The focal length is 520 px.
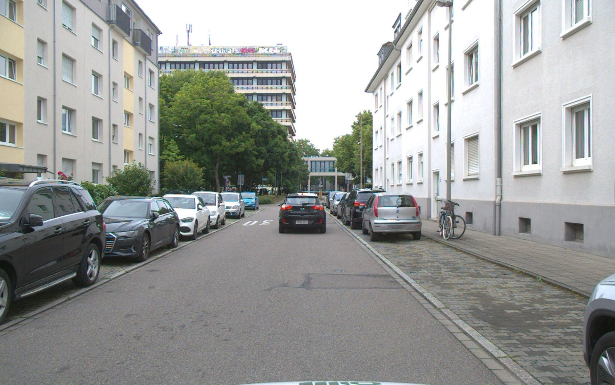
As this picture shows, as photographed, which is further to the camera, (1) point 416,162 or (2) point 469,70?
(1) point 416,162

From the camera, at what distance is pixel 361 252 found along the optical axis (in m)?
13.6

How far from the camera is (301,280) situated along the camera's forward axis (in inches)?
360

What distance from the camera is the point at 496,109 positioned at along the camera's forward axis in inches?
653

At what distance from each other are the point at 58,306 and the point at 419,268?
266 inches

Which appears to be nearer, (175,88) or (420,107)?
(420,107)

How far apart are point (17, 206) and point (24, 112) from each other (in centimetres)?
1740

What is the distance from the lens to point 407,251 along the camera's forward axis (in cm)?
1369

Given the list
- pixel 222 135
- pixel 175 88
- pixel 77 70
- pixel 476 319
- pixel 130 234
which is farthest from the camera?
pixel 175 88

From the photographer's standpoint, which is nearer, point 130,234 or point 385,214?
point 130,234

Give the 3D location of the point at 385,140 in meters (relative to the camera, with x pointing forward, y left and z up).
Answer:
(40.41, -5.68, 3.66)

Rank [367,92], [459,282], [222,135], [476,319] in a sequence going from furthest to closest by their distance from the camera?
1. [222,135]
2. [367,92]
3. [459,282]
4. [476,319]

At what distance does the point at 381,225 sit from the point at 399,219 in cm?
58

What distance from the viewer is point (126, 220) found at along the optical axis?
12388 millimetres

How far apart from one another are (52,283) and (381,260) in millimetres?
6814

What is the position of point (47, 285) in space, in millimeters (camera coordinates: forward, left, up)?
(7693, 3940, -1357)

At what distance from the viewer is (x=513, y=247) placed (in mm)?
13039

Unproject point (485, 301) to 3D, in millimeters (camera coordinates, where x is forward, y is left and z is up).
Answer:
(7388, -2467, -1524)

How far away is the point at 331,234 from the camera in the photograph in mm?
18885

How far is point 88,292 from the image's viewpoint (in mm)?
8632

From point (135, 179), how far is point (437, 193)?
56.9 ft

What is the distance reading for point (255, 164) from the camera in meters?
65.4

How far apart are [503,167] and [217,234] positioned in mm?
11019
